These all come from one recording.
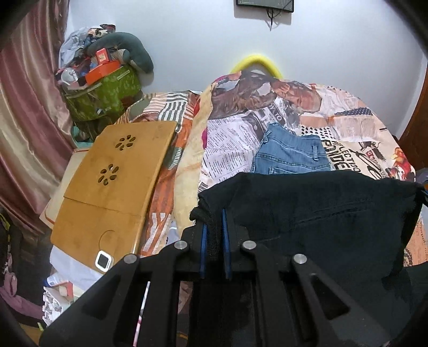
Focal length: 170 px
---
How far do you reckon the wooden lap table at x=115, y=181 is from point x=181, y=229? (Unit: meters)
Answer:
0.247 m
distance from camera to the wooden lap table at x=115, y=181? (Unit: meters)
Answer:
0.392 m
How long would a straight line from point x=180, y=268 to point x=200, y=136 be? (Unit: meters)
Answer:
0.430 m
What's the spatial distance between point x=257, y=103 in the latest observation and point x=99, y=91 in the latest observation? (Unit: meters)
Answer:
1.061 m
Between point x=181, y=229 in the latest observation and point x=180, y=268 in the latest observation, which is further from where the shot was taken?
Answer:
point x=181, y=229 in the latest observation
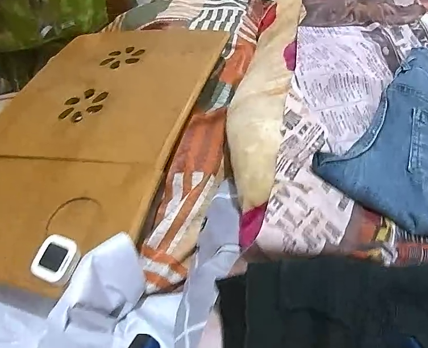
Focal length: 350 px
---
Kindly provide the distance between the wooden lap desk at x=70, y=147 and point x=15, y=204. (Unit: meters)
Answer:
0.098 m
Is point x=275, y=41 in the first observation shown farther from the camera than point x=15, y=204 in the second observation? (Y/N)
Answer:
Y
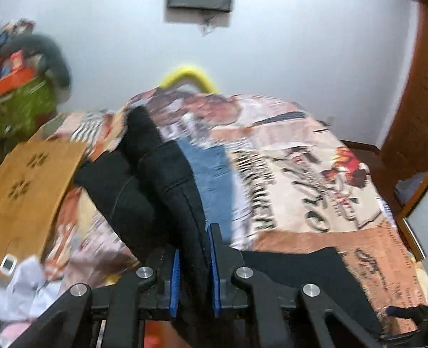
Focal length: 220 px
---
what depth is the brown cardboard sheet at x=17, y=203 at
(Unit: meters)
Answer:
0.391 m
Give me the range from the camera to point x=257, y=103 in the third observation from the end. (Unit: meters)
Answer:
0.464 m
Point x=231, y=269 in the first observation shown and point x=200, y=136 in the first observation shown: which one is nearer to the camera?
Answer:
point x=231, y=269 in the first observation shown
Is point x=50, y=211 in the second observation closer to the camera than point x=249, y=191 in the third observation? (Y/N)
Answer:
Y
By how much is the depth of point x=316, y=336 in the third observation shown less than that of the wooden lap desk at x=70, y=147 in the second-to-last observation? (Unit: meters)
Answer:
0.369 m
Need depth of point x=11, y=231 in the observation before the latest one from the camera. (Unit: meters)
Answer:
0.339 m
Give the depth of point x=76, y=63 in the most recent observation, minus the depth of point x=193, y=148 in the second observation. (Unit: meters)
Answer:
0.697 m
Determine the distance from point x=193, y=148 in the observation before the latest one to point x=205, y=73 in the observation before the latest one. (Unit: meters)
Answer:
0.136 m
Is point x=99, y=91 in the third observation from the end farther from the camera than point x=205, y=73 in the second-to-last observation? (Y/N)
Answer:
Y
